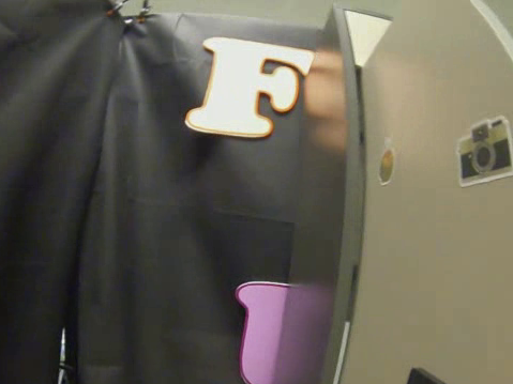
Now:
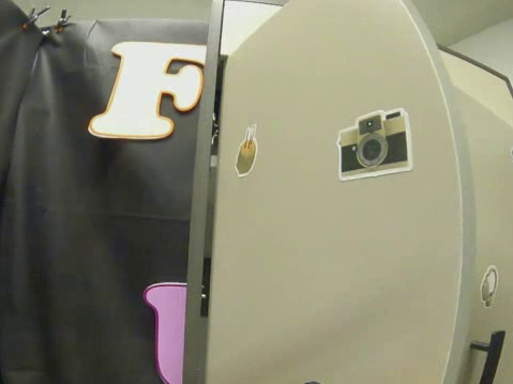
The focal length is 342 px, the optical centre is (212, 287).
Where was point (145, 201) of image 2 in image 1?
[241, 199]
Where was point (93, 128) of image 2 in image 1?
[190, 122]
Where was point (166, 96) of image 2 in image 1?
[263, 96]
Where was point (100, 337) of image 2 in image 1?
[185, 333]
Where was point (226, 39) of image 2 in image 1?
[356, 45]
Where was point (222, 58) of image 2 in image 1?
[356, 69]
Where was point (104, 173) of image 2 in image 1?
[197, 168]
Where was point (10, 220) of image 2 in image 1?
[99, 210]
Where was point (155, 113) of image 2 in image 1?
[254, 112]
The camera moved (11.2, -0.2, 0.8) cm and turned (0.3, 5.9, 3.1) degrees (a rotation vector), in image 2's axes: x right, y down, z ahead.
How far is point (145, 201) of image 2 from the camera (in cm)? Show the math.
In image 1: (241, 199)
Lens distortion: too large to triangulate
Depth by eye ≈ 64.9 cm
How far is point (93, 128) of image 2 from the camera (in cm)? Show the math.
In image 1: (190, 122)
Lens distortion: too large to triangulate
Depth by eye ≈ 59.3 cm
